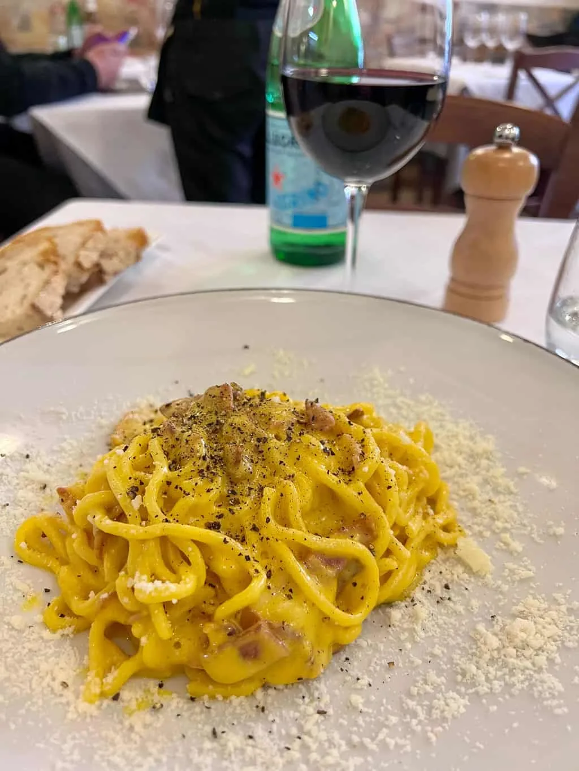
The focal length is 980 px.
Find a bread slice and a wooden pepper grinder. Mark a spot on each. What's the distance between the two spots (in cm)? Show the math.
Bread slice: at (67, 257), depth ≈ 66.8 cm
Wooden pepper grinder: at (490, 226), depth ≈ 64.1 cm
Offset across the image ≈ 28.4 cm
Depth offset = 66.8 − 64.1 = 2.7 cm
Distance = √(offset across the image² + depth offset²) = √(28.4² + 2.7²) = 28.5 cm
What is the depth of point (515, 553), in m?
0.484
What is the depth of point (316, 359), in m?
0.601
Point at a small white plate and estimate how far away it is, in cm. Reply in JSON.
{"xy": [103, 288], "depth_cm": 66.9}
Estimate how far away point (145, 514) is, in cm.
48.4
